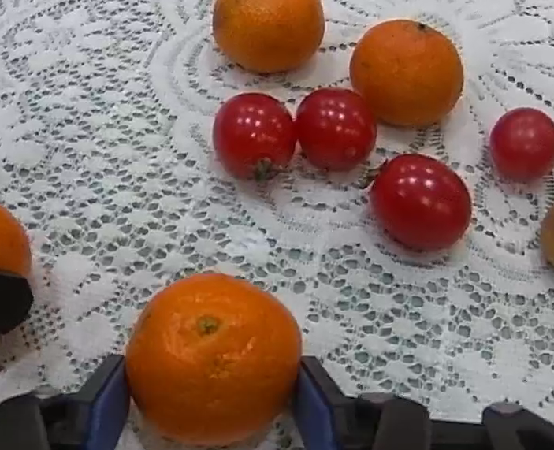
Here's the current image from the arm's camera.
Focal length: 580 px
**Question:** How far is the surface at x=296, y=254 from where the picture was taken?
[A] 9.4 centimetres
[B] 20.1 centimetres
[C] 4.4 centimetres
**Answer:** [B]

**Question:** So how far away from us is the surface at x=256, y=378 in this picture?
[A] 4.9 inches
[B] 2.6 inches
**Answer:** [A]

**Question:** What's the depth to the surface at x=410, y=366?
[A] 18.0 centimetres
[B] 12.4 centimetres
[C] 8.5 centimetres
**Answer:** [A]

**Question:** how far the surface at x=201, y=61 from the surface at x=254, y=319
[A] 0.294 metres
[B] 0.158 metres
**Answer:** [B]

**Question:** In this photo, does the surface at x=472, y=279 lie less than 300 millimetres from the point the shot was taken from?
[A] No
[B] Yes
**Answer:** [B]

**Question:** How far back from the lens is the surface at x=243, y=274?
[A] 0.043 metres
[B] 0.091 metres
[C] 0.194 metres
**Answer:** [C]

